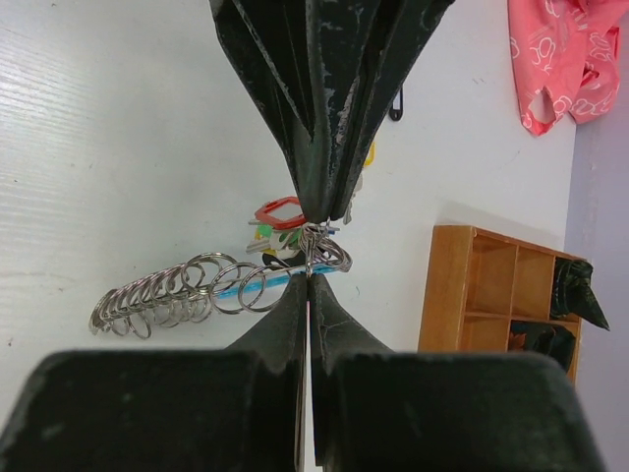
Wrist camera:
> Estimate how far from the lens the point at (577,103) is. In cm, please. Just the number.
54.9
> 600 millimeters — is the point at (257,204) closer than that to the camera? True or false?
True
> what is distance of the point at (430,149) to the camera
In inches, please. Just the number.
16.5
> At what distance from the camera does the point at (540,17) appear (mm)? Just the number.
482
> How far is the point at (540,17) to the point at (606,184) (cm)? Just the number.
26.4
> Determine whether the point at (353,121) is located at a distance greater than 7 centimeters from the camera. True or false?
True
